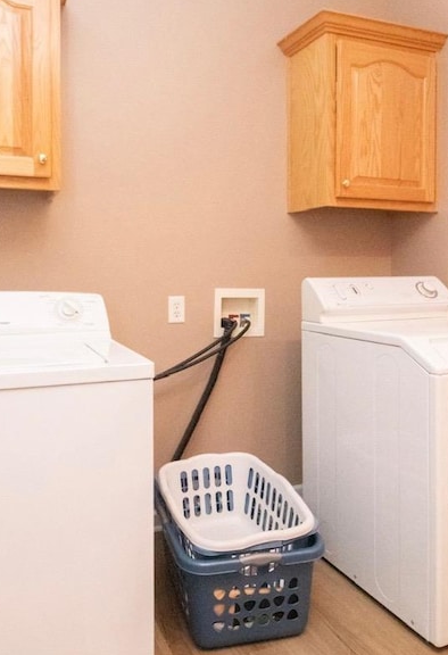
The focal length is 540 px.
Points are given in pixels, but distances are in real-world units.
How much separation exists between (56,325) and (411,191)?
154 cm

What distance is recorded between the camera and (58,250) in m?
1.92

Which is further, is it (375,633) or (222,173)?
(222,173)

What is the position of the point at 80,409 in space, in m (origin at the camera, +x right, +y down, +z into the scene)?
(-0.30, 0.17, 1.13)

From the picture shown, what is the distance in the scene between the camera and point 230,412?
2273 mm

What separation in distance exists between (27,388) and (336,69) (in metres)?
1.67

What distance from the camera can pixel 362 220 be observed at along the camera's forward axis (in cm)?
249

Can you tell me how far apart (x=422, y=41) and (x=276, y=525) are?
1.95 metres

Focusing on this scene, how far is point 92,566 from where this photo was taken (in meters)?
1.18

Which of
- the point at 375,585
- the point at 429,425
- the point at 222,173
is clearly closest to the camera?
the point at 429,425

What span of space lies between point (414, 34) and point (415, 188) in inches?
24.0

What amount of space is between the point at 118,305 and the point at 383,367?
0.98 metres

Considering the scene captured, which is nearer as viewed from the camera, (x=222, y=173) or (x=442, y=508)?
(x=442, y=508)

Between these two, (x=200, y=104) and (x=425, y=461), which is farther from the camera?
(x=200, y=104)

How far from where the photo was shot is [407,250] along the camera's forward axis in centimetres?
250

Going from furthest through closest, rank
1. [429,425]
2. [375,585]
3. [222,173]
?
[222,173] > [375,585] > [429,425]

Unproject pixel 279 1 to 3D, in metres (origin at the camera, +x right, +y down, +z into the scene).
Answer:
(0.23, -1.38, 2.20)

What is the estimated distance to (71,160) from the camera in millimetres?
1910

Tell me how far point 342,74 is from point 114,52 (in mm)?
874

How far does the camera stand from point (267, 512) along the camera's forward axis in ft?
6.34

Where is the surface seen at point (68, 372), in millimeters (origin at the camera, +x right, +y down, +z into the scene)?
(-325, 91, 1114)

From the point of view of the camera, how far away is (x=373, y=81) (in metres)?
2.09

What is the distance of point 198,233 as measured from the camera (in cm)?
214
